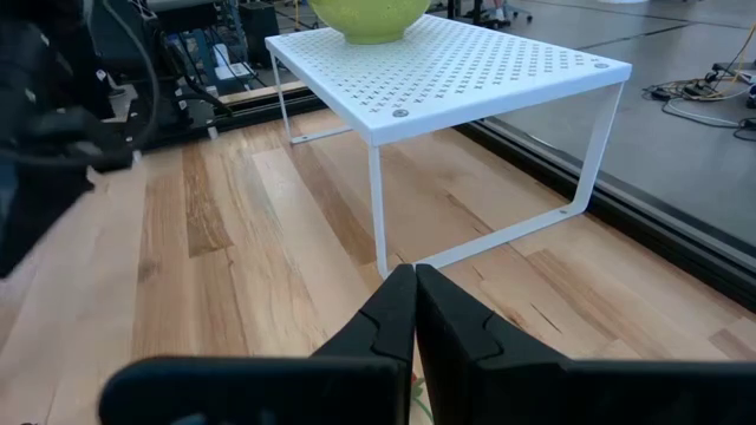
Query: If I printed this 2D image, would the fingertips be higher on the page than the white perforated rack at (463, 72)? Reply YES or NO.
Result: NO
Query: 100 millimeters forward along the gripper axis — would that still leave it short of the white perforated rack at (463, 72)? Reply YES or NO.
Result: YES
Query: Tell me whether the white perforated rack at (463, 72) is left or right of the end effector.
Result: right
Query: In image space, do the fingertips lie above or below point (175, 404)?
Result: above
